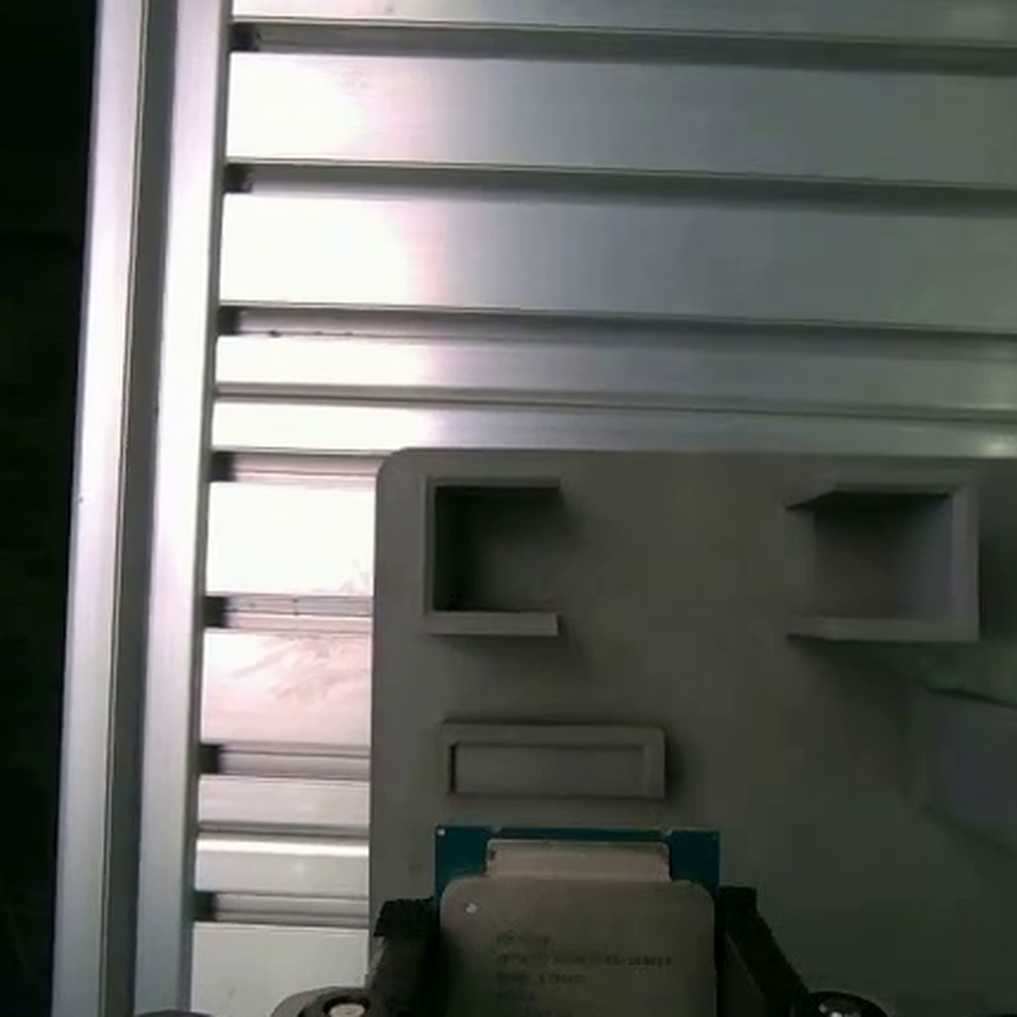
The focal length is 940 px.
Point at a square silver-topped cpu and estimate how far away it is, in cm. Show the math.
Position in the image: (580, 982)
Endpoints: (449, 1000), (716, 1004)
Size in the image = sqrt((716 - 449)^2 + (1004 - 1000)^2) = 267 px
Physical size ≈ 4.1 cm
Depth = focal length * physical size / size in the image = 940 * 4.1 / 267 = 14.4 cm
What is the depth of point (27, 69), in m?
1.10
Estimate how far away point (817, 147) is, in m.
0.26
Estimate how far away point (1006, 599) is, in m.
0.25
